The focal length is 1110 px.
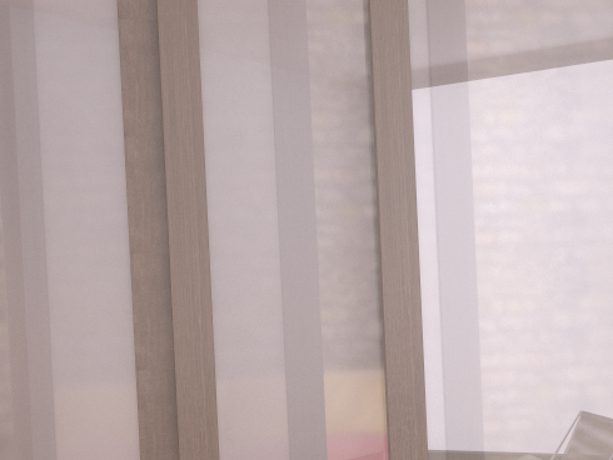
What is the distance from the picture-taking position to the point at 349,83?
296 centimetres

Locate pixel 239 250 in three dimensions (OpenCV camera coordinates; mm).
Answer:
(-171, 55, 2900)

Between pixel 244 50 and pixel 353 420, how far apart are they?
3.28 feet

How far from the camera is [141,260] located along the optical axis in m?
2.91

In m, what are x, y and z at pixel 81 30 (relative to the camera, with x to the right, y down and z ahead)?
(-0.57, -0.50, 2.95)

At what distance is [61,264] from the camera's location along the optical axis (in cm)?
290

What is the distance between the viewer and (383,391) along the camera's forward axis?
2.91m

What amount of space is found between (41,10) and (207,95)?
1.51 ft

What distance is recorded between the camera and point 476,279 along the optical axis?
2.90 meters

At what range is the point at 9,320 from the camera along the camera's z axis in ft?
9.45

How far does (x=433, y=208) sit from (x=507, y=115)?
0.32 metres

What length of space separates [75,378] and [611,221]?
4.81ft

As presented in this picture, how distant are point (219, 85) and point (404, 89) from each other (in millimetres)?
476

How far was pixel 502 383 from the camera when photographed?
289 centimetres

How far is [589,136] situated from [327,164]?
2.33ft

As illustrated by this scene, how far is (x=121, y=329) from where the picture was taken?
2904mm

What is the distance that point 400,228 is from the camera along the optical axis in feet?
9.45

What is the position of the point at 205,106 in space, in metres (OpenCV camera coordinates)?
(-0.25, -0.31, 2.92)
